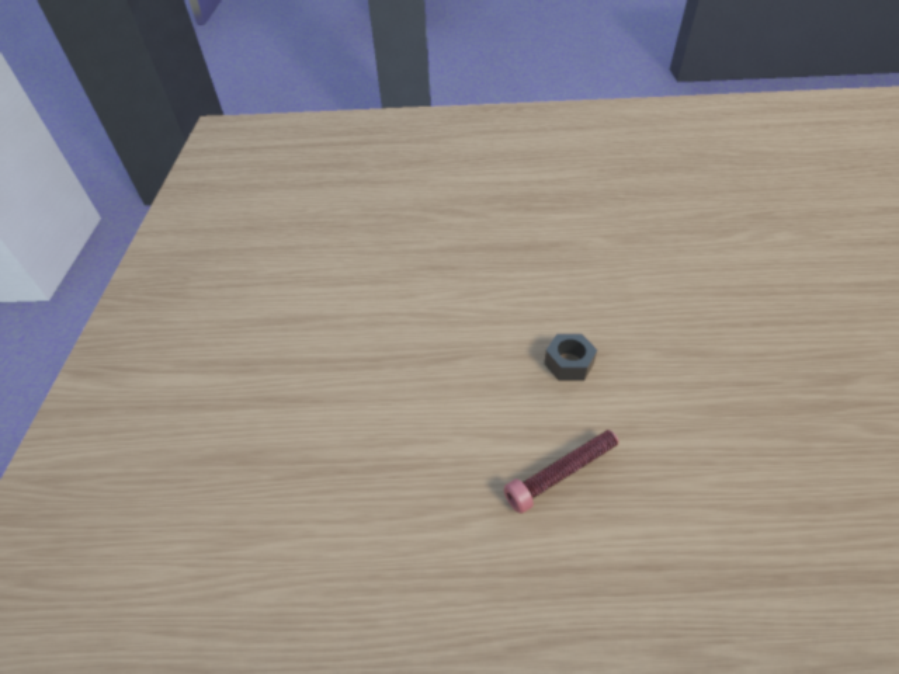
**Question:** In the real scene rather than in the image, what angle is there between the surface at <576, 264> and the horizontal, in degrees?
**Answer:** 0°.

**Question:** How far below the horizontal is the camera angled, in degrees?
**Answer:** 49°.

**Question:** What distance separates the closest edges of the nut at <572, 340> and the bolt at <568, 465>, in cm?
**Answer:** 3.8 cm.

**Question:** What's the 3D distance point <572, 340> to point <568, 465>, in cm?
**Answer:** 8.2 cm.

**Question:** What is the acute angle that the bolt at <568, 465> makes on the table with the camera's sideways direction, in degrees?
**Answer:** 32°.

